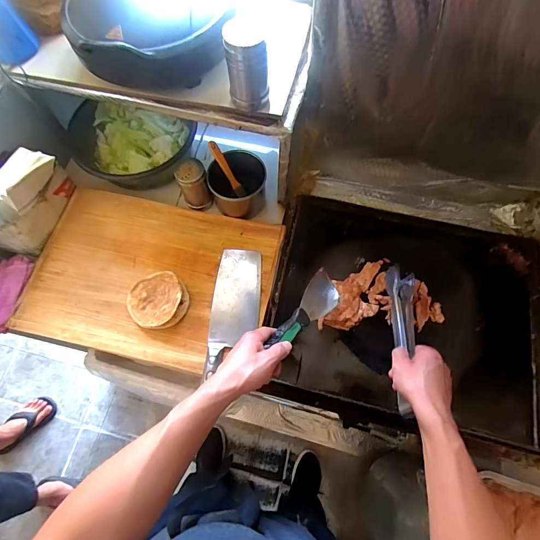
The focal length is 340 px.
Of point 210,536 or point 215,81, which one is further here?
point 215,81

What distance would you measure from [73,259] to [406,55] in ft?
2.35

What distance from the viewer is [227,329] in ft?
2.13

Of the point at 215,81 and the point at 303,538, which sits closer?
the point at 303,538

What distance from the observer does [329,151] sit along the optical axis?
0.75 metres

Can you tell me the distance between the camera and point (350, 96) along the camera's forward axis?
2.015ft

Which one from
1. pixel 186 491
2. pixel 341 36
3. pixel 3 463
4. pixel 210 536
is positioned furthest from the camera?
pixel 3 463

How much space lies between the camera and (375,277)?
0.71 metres

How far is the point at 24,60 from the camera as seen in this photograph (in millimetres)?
617

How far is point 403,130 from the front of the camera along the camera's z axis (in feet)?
2.13

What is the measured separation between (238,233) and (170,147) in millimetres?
267

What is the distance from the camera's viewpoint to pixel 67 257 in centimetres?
70.6

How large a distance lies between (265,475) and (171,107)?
1.27 meters

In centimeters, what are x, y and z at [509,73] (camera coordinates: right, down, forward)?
(36.0, -29.5, 51.0)

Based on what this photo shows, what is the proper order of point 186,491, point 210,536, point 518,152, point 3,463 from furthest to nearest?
point 3,463 > point 186,491 > point 518,152 > point 210,536

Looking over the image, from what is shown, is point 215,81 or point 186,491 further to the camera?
point 186,491

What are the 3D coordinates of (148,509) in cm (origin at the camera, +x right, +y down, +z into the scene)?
(-13.2, 26.0, 36.9)

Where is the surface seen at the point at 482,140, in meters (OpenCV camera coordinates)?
(0.390, -0.237, 0.623)

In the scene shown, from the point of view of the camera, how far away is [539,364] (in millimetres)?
628

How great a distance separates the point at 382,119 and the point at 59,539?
2.449 feet

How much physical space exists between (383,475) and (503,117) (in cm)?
110.3

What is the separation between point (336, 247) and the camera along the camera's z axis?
0.74 metres

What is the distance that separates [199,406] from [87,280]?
42.1 cm
